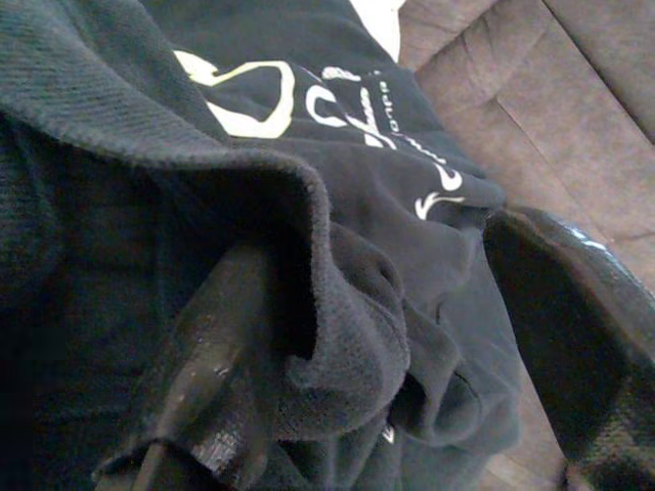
How far off is the spot at pixel 251,45 from whoever took this picture? 17.8cm
Give the depth of the spot at pixel 263,75 relative to the camera. 15.9cm
For this image, determine the depth of the spot at pixel 75,276. 8.6cm
Which one is closer to the lens, the spot at pixel 111,401 or the spot at pixel 348,182, in this image? the spot at pixel 111,401
I'd like the distance from the camera to the spot at pixel 351,166. 13.3cm
The spot at pixel 348,182 to the spot at pixel 251,45, how far? 9.2cm
For the log: distance between the spot at pixel 75,276 and the spot at pixel 298,434? 5.6cm
